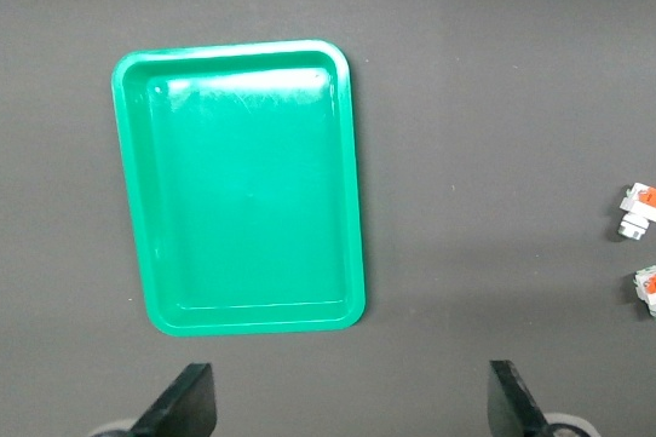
the green tray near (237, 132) target offset from the gripper tips - 16 centimeters to the left, 13 centimeters up, 40 centimeters forward
